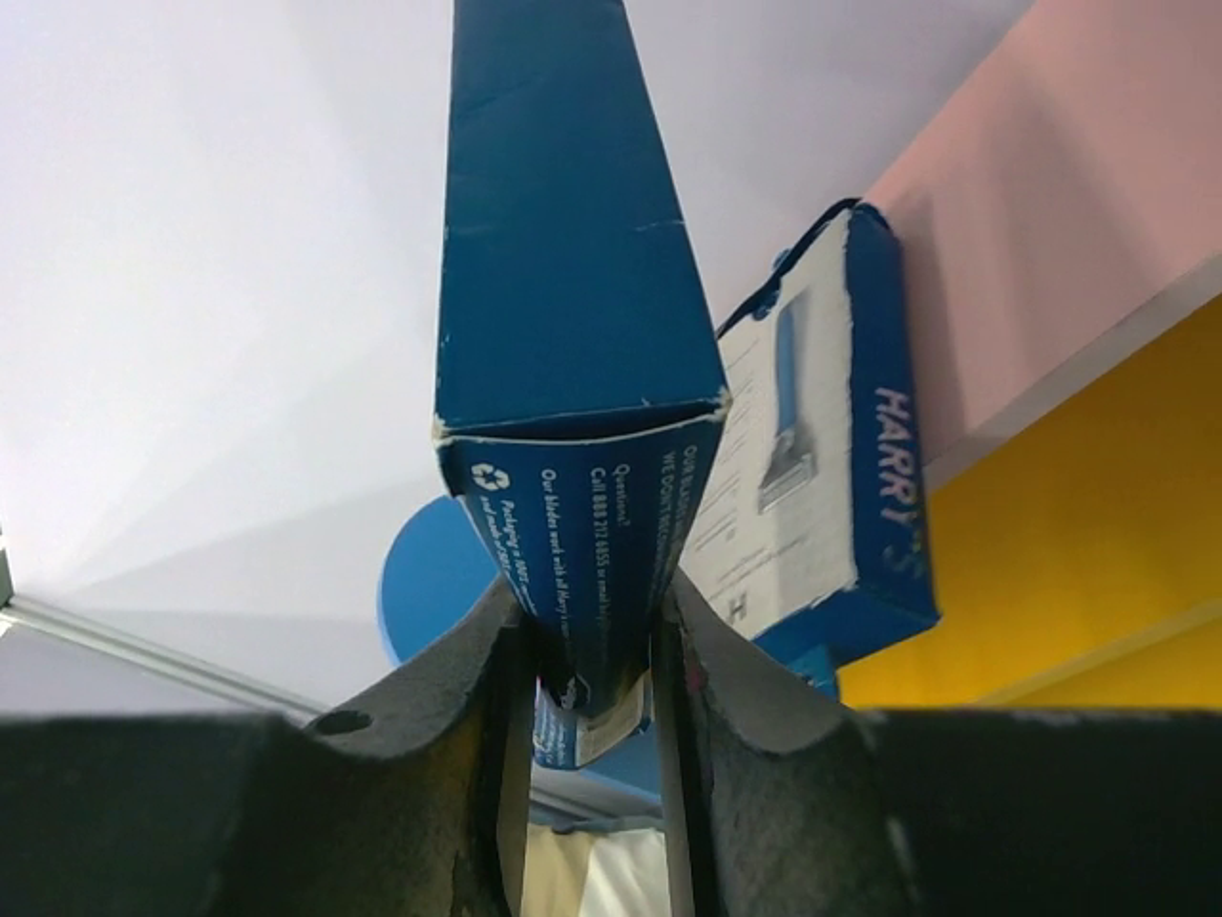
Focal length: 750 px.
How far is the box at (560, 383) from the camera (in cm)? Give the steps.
Physical size ~ 3.0 cm
Edges: (438, 383), (724, 383)
Size in pixels = 724 - 438 = 286 px
Distance = focal length * physical size / size in pixels = 750 * 3.0 / 286 = 7.9 cm
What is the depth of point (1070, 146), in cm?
25.3
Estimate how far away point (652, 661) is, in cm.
12.7
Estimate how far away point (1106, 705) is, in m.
0.423
